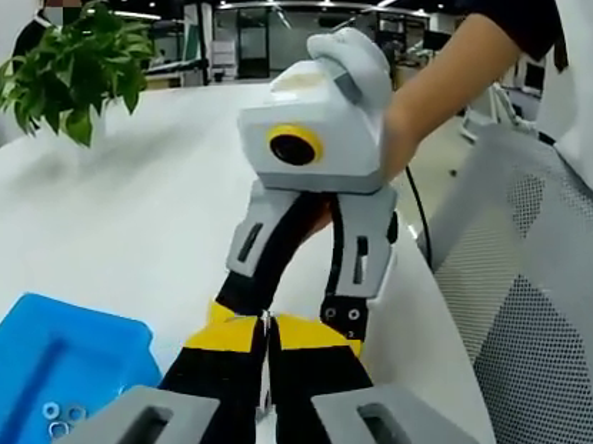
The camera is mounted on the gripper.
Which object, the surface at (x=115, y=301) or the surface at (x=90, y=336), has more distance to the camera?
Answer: surface at (x=115, y=301)
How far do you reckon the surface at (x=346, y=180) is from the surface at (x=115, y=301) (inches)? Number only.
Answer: 9.2
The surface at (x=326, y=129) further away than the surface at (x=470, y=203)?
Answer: No.
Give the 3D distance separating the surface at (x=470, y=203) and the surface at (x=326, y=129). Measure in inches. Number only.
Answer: 9.7
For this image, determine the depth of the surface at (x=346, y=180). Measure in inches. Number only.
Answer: 6.3
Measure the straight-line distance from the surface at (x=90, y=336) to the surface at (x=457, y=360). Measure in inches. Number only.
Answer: 11.0
